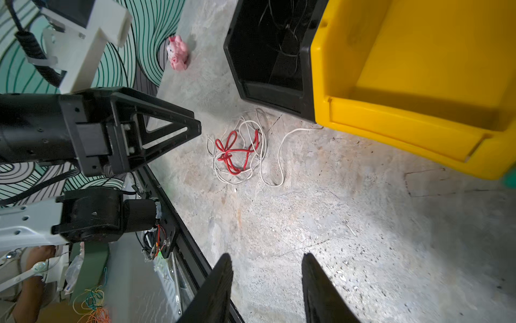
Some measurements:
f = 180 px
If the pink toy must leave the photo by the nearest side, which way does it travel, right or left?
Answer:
Left
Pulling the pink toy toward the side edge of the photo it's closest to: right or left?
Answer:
Left
